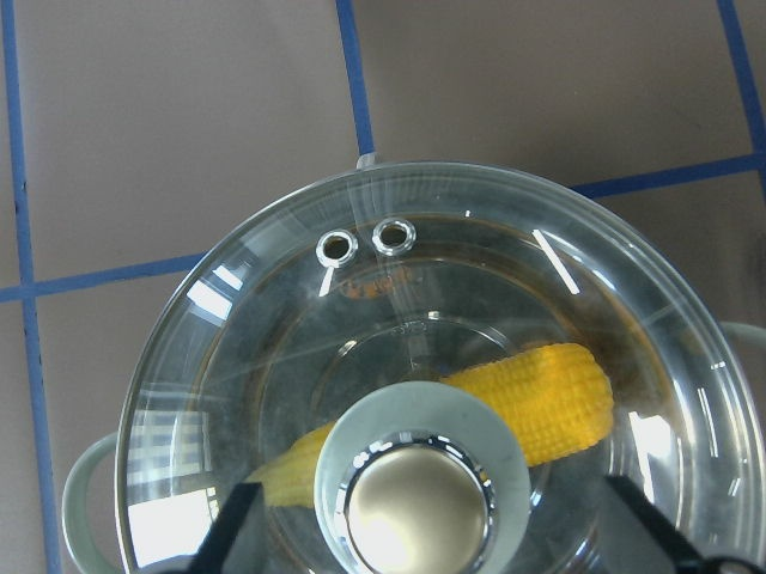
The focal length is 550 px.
Question: how far the yellow corn seen at <546, 402> from gripper fingers
Tell me briefly.
Answer: It measures 0.101m.

